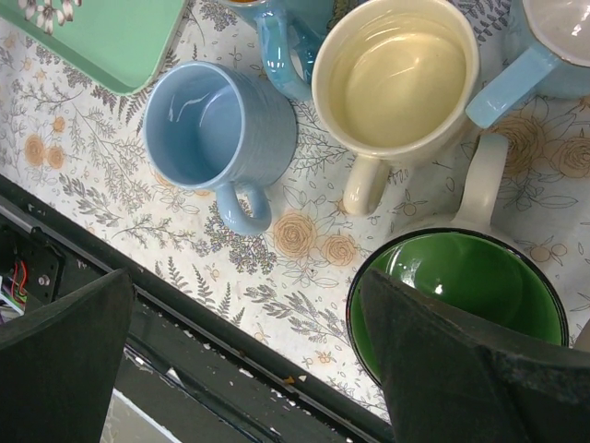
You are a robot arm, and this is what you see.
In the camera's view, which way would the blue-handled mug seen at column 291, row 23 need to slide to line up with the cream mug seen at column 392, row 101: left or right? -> Right
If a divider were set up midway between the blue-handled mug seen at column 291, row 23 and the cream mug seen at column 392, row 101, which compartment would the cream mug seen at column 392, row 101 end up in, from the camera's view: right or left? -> Right
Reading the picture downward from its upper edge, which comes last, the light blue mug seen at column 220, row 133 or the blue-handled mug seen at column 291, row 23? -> The light blue mug
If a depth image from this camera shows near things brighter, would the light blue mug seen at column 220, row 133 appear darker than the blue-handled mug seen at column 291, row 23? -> Yes
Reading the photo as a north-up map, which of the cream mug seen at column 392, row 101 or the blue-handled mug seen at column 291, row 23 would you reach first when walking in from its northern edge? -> The blue-handled mug
